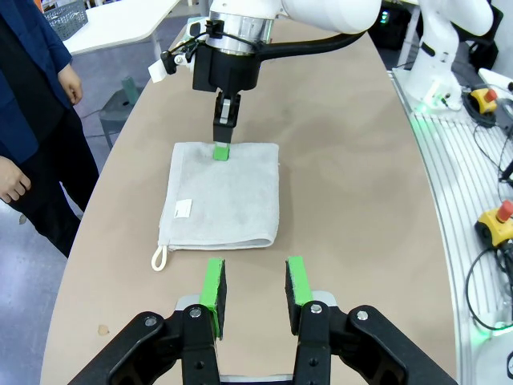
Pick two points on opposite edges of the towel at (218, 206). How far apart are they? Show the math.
Real size ≈ 17.4 cm
Endpoints: (164, 206), (278, 206)
Size in pixels = 278 - 164 = 114 px
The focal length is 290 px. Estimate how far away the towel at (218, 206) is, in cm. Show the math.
Distance = focal length · real size / size in pixels = 290 · 17.4 / 114 = 44.3 cm
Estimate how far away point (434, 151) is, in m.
0.676
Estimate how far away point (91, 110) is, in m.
2.036
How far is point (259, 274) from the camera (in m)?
0.382
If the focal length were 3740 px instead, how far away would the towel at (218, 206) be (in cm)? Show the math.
Distance = focal length · real size / size in pixels = 3740 · 17.4 / 114 = 570.8 cm
